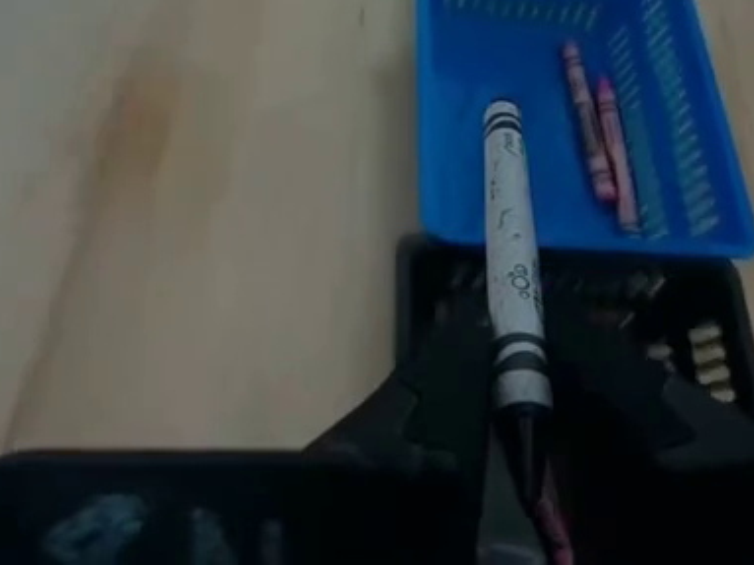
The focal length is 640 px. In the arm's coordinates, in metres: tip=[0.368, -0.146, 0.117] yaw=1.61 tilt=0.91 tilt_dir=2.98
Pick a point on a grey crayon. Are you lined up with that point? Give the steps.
Grey crayon: pixel (506, 251)
Where the gripper would land if lowered vertically: (404, 456)
Gap right in the image ~ -0.006 m, after correcting for the viewing angle (in raw pixels, the point is right of the landing spot)
Gap up in the image ~ 0.008 m
Image right, in the arm's axes = (cos(yaw), sin(yaw)) = (cos(1.61), sin(1.61)) = (-0.039, 0.999)
Image up, in the arm's axes = (-sin(yaw), cos(yaw)) = (-0.999, -0.039)
Move = gap right * image right + gap up * image up = -0.006 * (-0.039, 0.999) + 0.008 * (-0.999, -0.039) = (-0.008, -0.006) m
New position = tip + move = (0.368, -0.146) + (-0.008, -0.006) = (0.360, -0.152) m
Distance to move = sqrt((-0.008)**2 + (-0.006)**2) = 0.010 m
Lined up (within 0.02 m)? 0.010 < 0.02, so yes
